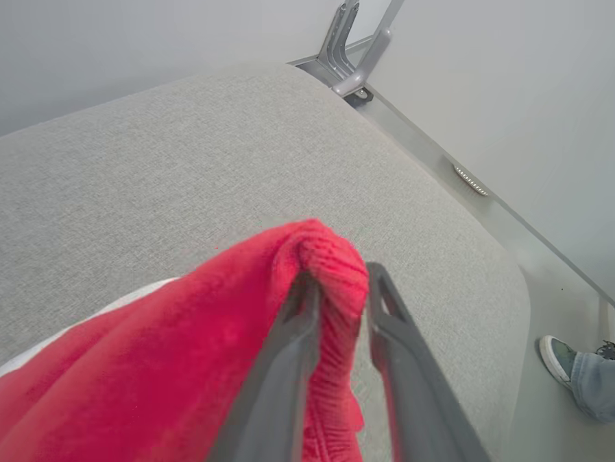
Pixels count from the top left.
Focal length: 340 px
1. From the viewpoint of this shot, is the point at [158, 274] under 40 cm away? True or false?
true
